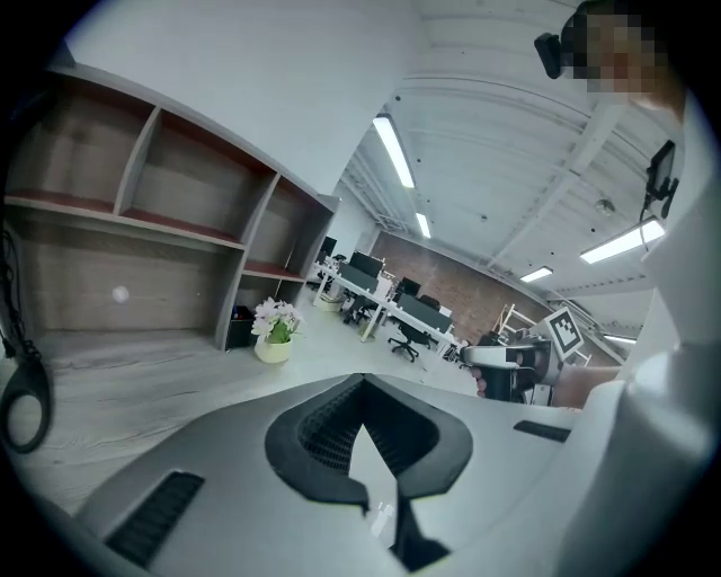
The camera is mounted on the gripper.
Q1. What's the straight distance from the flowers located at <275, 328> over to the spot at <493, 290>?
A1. roughly 505.3 centimeters

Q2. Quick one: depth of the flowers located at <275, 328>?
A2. roughly 49.3 centimeters

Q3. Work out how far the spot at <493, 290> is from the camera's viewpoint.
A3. roughly 383.4 centimeters

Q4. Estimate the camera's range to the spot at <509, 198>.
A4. roughly 171.8 centimeters

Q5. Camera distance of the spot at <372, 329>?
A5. roughly 288.9 centimeters

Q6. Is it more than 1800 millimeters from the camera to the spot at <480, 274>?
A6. yes

